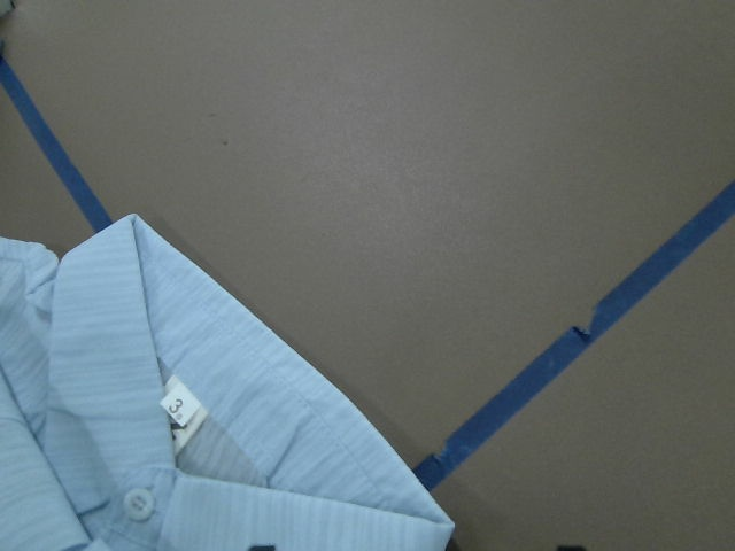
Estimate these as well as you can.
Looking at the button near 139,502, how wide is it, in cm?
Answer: 1.2 centimetres
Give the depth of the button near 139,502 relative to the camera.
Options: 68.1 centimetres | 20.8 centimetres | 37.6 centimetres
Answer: 20.8 centimetres
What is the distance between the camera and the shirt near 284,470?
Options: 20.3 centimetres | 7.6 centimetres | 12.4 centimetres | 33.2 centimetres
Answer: 20.3 centimetres
